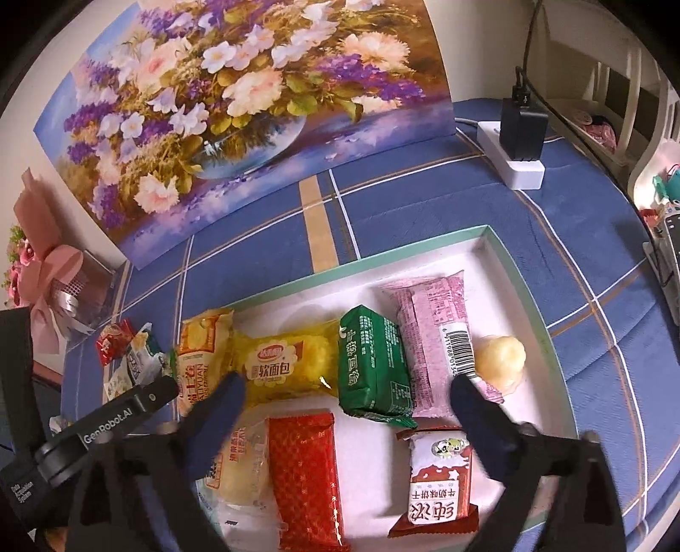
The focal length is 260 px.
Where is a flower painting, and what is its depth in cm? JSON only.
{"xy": [194, 108], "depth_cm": 22.0}
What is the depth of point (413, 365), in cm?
15.8
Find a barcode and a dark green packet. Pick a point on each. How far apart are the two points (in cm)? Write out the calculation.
Barcode: pixel (457, 342), depth ≈ 14.8 cm
Dark green packet: pixel (374, 382), depth ≈ 14.0 cm
Difference in the image plane ≈ 5.6 cm
Depth difference = 14.8 - 14.0 = 0.8 cm
Straight-line distance = sqrt(difference in the image plane^2 + depth difference^2) = sqrt(5.6^2 + 0.8^2) = 5.7 cm
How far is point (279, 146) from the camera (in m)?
0.289
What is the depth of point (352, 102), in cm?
25.6
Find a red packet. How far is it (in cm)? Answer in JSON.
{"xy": [303, 468], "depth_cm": 16.3}
